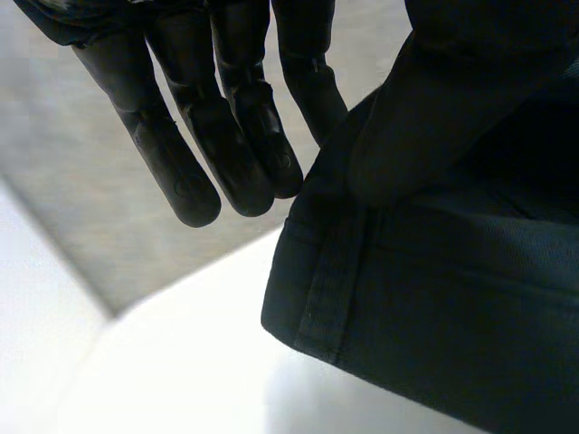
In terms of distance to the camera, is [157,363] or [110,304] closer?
[157,363]

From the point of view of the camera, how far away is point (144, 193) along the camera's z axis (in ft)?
1.869

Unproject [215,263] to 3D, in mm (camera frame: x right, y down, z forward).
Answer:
(-121, 71, 576)

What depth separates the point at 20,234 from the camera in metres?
0.537

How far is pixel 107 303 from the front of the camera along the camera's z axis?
61.1 cm

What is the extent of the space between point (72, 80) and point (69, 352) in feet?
1.275

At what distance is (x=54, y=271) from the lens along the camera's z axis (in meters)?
0.561

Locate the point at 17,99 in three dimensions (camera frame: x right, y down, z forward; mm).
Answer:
(-388, -172, 500)

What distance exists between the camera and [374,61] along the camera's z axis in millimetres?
578

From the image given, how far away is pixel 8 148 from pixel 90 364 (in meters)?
0.336

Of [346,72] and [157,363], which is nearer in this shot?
[157,363]

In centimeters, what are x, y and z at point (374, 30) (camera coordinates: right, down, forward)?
(13.4, -30.3, 56.3)

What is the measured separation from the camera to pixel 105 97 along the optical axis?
520 mm

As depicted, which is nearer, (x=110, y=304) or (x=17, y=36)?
(x=17, y=36)

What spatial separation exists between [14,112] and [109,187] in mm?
160

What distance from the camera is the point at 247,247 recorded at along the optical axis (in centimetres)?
57.3

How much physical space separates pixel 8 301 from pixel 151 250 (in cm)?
20.2

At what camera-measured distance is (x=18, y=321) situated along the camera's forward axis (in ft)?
1.470

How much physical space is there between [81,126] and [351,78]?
0.424 meters

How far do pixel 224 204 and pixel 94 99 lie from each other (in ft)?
0.814

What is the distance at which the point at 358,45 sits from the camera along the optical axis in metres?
0.566
